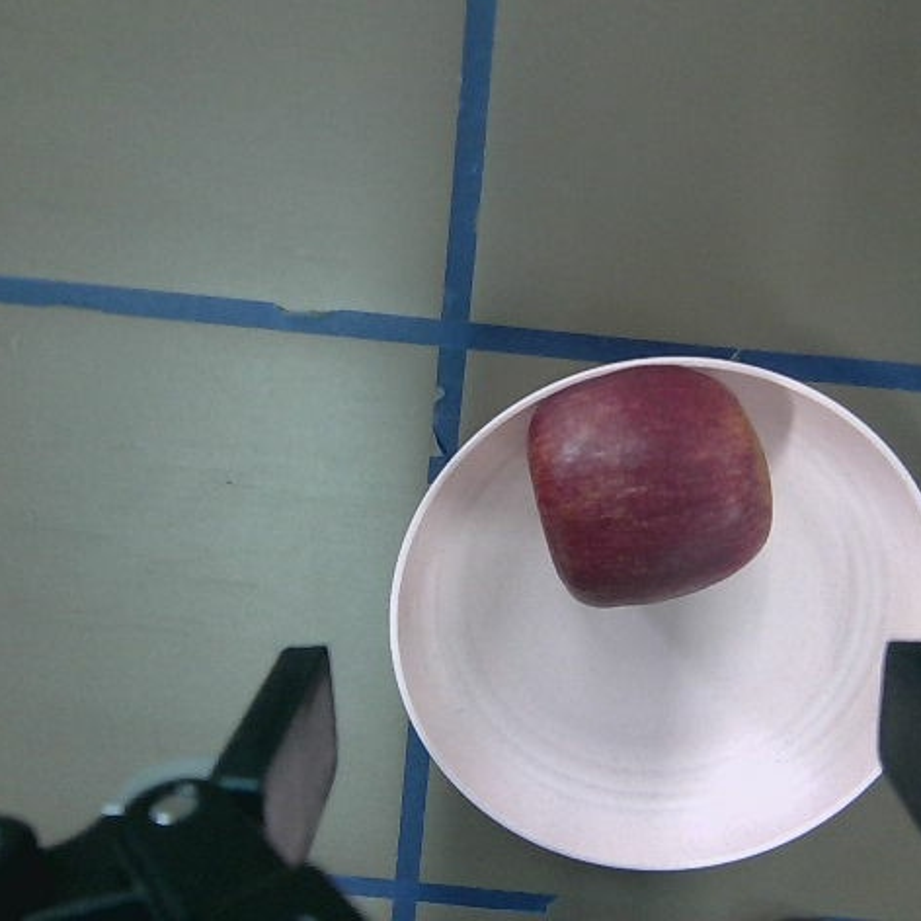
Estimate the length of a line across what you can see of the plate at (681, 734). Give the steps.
Physical size ≈ 19.6 cm
Edge pixels: (548, 847), (777, 374)
Size in the image = √((777 - 548)² + (847 - 374)²) = 526 px
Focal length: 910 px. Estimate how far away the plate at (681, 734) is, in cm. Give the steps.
Distance from the camera = focal length · physical size / size in the image = 910 · 19.6 / 526 = 33.9 cm
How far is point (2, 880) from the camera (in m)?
0.090
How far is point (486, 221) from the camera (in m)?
0.315
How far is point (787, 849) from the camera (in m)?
0.381
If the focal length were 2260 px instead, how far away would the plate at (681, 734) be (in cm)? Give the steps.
Distance from the camera = focal length · physical size / size in the image = 2260 · 19.6 / 526 = 84.2 cm
